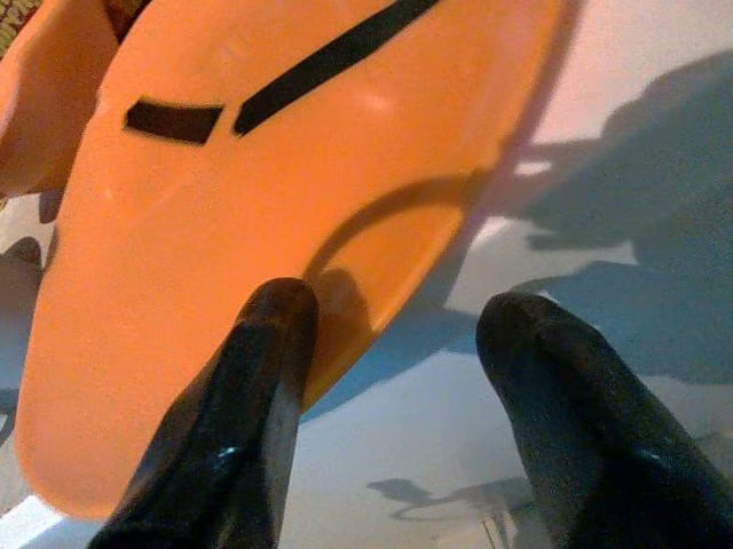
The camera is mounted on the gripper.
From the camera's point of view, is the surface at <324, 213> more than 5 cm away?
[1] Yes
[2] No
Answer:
1
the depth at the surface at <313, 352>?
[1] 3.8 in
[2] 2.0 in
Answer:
1
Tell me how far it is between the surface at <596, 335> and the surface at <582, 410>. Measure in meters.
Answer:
0.016 m.
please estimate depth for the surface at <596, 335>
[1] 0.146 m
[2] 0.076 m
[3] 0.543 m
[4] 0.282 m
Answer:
2
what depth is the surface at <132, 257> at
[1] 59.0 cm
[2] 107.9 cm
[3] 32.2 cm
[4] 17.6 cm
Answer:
4
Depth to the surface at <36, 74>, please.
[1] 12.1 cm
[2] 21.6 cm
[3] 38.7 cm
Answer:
2
